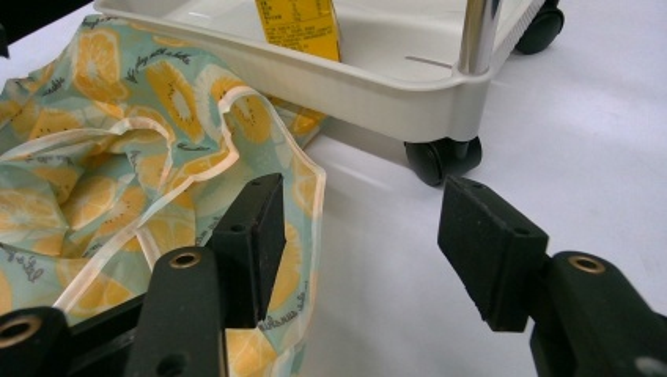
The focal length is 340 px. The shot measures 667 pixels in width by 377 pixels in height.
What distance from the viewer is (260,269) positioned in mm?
76

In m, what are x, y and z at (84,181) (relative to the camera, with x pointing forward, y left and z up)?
(0.239, 0.175, 0.005)

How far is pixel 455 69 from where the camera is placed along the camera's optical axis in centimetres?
14.4

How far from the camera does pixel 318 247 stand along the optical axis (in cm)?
15.1

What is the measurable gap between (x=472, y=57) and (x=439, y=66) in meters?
0.074

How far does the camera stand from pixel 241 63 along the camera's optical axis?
0.208m

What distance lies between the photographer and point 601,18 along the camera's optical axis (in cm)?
27.2

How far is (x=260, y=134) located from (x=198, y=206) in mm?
50

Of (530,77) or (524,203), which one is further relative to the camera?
(530,77)

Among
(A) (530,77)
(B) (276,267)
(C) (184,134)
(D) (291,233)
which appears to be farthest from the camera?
(A) (530,77)

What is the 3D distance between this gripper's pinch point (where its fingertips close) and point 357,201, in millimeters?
91

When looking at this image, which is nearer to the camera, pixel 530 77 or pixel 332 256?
pixel 332 256

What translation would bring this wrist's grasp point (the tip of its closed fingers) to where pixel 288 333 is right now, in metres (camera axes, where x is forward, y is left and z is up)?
(0.034, 0.028, -0.056)

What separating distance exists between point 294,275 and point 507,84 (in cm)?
20.2

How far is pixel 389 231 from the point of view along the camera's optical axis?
18.8 cm

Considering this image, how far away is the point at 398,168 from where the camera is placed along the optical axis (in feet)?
0.701

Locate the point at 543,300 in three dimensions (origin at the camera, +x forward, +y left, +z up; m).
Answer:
(0.071, -0.044, -0.023)

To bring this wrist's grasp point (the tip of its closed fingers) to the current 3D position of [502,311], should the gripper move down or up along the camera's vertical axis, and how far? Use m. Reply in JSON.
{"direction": "down", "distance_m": 0.022}

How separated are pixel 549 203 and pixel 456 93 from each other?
88 millimetres

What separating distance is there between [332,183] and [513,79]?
15.4cm

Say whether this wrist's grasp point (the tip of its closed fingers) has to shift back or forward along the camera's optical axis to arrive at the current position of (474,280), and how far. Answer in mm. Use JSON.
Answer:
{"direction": "back", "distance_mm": 26}

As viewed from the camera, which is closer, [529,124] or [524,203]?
[524,203]

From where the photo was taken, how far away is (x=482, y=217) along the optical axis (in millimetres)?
83

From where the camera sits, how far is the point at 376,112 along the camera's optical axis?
16.8cm

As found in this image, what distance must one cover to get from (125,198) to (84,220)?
3.2 cm

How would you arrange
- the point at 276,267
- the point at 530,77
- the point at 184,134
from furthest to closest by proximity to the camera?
the point at 530,77 → the point at 184,134 → the point at 276,267

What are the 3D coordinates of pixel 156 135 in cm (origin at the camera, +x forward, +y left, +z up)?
(22.1, 11.4, 3.4)
